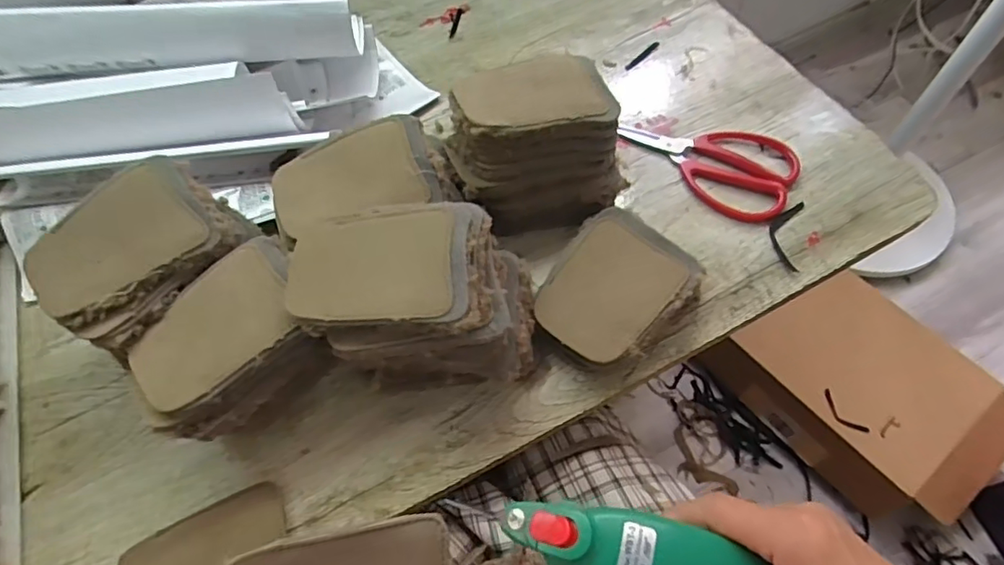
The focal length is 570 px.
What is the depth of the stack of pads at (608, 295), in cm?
46.3
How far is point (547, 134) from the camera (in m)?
0.434
